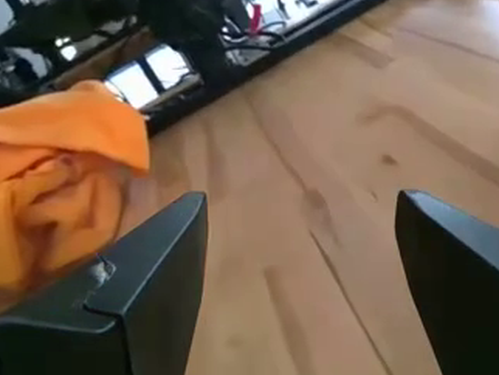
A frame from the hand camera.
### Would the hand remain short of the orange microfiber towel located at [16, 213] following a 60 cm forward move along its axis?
No

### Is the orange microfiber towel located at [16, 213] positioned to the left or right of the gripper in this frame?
left

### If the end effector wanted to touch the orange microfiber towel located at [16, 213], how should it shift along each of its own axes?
23.8 cm to the left, 17.4 cm down, 30.7 cm forward

